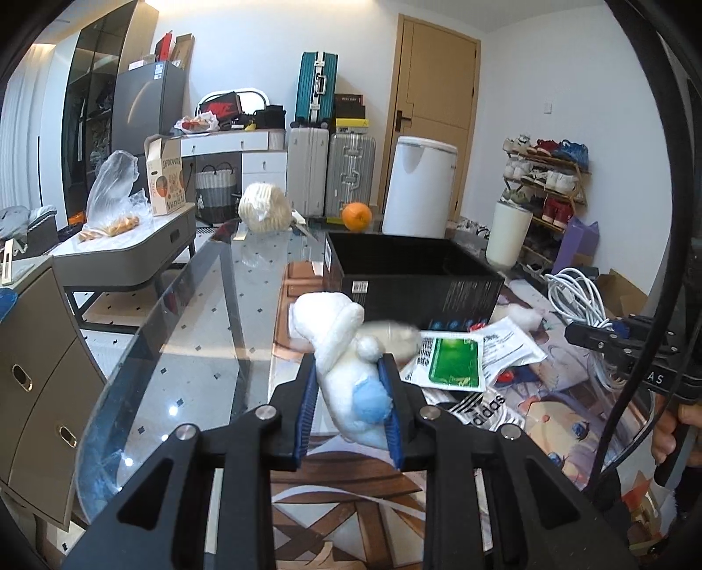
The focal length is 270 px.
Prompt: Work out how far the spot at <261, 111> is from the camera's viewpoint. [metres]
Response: ~1.588 metres

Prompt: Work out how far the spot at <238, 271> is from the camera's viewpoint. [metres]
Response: ~0.372 metres

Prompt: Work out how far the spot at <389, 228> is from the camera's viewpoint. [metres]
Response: ~0.571 metres

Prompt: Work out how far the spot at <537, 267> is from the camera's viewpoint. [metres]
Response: ~1.513 metres

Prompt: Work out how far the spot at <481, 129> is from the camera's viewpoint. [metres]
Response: ~2.092 metres

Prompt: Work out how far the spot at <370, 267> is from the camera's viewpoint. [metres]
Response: ~0.339 metres

